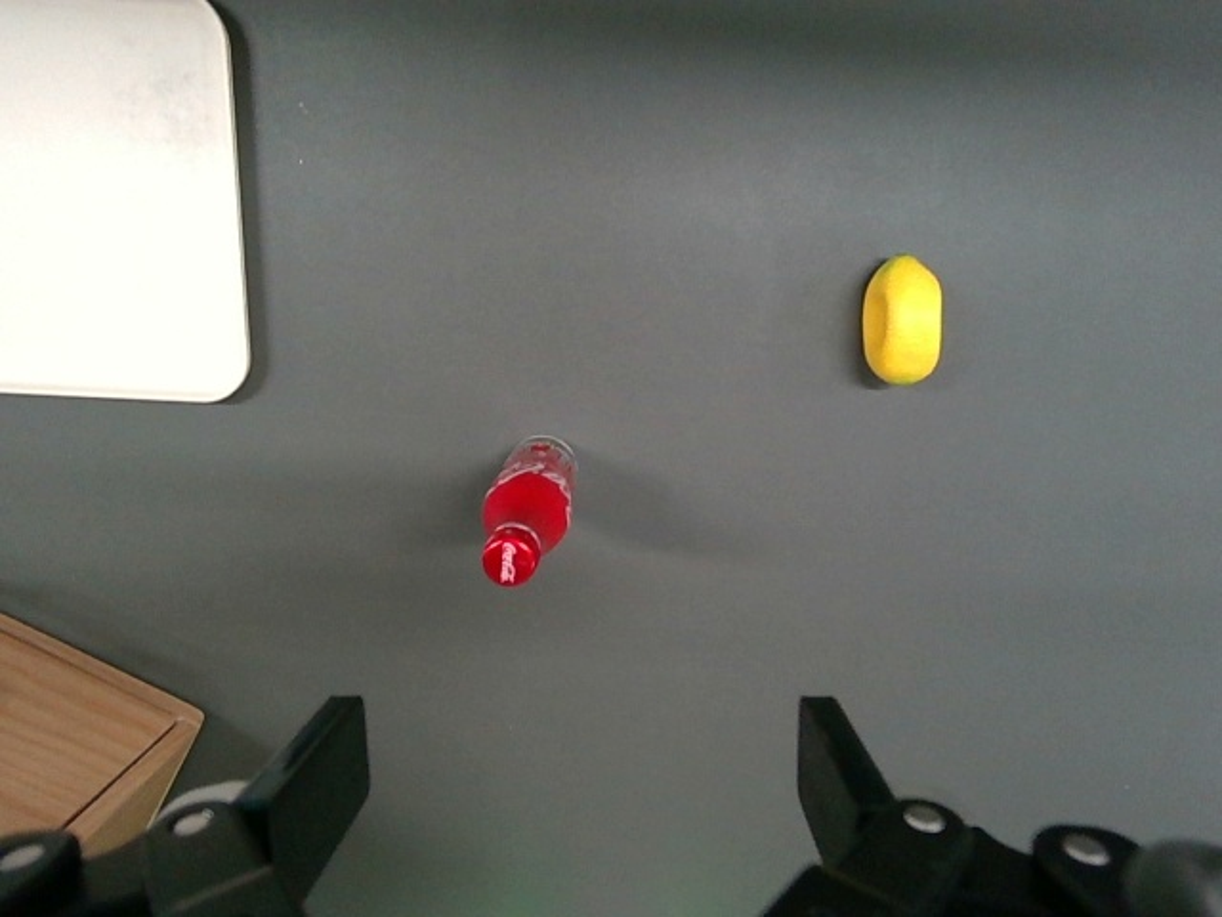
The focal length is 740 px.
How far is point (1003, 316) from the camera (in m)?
0.528
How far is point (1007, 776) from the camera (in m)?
0.619
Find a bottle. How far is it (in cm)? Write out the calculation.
Pixel: (527, 505)
Opposite edges: (483, 506), (570, 516)
Size in the image = sqrt((570 - 483)^2 + (516 - 506)^2) = 88 px
Real size: about 5.1 cm
Depth = focal length * real size / size in the image = 740 * 5.1 / 88 = 42.9 cm
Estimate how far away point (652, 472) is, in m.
0.552
